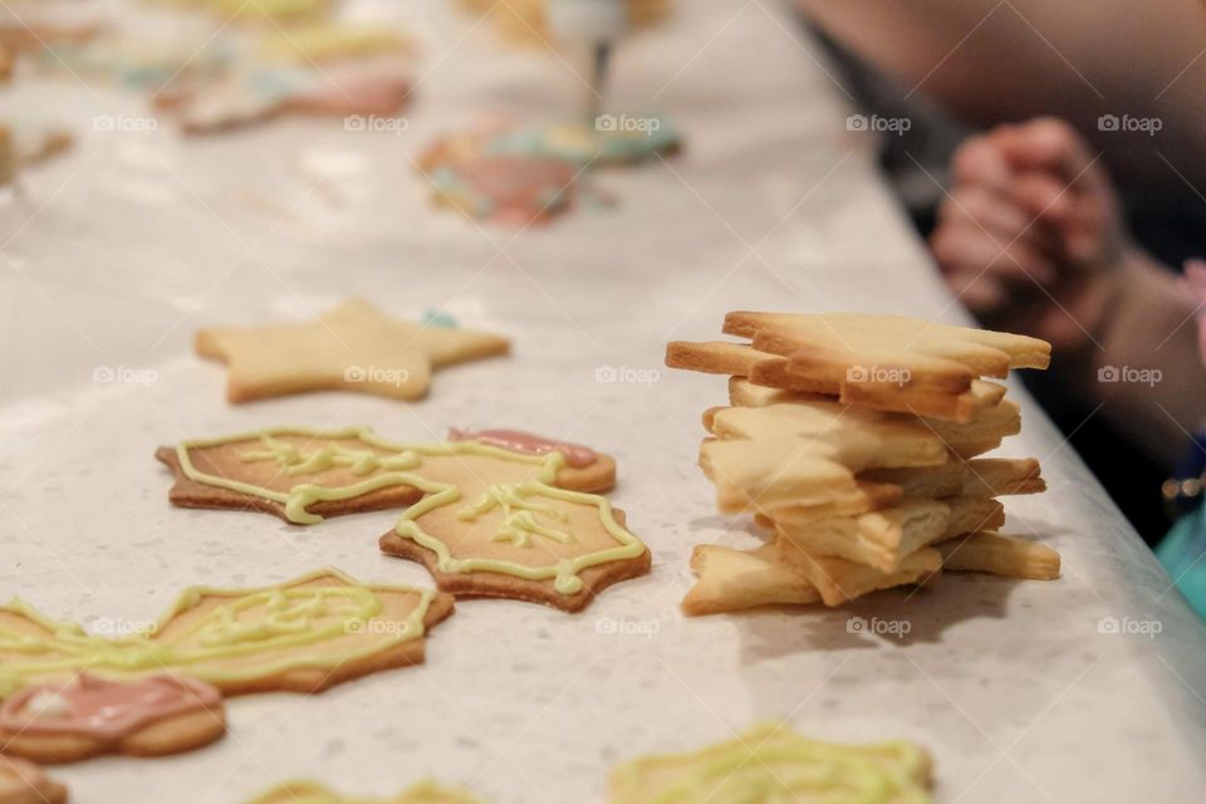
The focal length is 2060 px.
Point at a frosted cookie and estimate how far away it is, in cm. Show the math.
Location: (447, 499)
Edge pixels: (157, 454), (643, 544)
Apparent span = √((643 − 157)² + (544 − 454)²) = 494 px
Physical span ≈ 10.3 cm
Distance = focal length × physical span ÷ apparent span = 2060 × 10.3 ÷ 494 = 43.0 cm
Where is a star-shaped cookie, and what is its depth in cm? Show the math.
Location: (341, 354)
Edge pixels: (200, 354), (509, 347)
Apparent span = √((509 − 200)² + (354 − 347)²) = 309 px
Physical span ≈ 7.5 cm
Distance = focal length × physical span ÷ apparent span = 2060 × 7.5 ÷ 309 = 50.0 cm
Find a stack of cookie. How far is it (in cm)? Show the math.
Location: (858, 456)
Edge pixels: (704, 471), (1035, 460)
Apparent span = √((1035 − 704)² + (471 − 460)²) = 331 px
Physical span ≈ 6.3 cm
Distance = focal length × physical span ÷ apparent span = 2060 × 6.3 ÷ 331 = 39.2 cm
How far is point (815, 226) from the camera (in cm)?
61.6
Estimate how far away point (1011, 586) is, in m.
0.408
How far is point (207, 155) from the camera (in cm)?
66.1
